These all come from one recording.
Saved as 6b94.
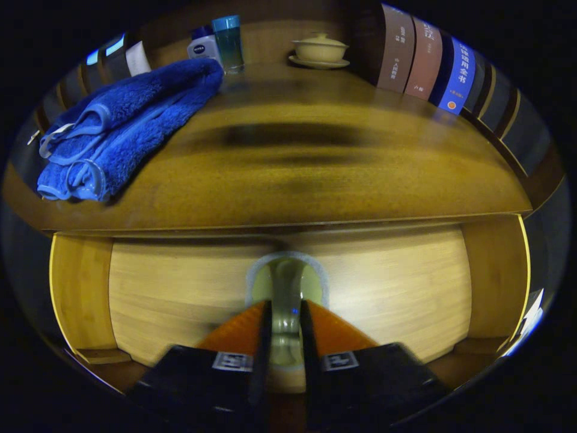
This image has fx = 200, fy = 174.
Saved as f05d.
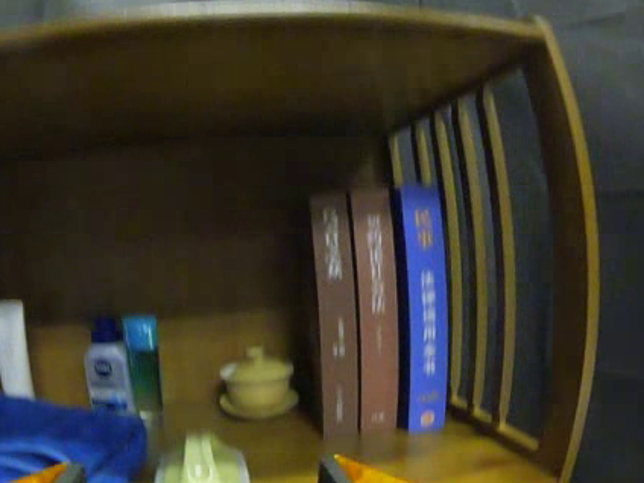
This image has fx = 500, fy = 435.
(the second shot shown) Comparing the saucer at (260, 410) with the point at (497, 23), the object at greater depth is the saucer at (260, 410).
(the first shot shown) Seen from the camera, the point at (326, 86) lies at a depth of 6 inches.
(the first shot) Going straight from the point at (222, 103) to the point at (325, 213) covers 6 inches.
